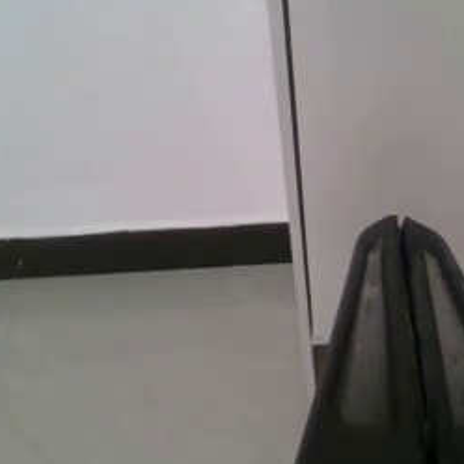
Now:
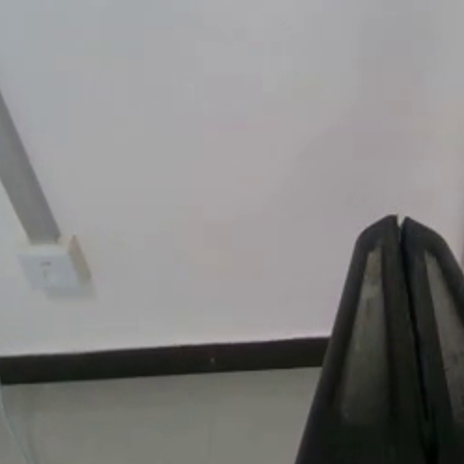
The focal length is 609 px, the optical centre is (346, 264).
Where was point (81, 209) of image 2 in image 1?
out of view
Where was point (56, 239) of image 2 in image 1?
out of view
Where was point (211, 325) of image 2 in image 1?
[0, 213]
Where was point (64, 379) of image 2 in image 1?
out of view
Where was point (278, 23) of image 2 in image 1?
out of view
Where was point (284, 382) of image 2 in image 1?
[102, 290]
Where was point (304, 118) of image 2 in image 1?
out of view
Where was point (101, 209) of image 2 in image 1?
out of view
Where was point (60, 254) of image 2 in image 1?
out of view
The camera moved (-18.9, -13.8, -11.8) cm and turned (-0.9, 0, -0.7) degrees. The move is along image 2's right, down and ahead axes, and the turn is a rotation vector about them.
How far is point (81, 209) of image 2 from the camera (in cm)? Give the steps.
In image 1: out of view, so can't triangulate
Estimated depth ≈ 61.1 cm
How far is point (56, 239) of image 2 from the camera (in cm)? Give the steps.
In image 1: out of view, so can't triangulate
Estimated depth ≈ 62.6 cm
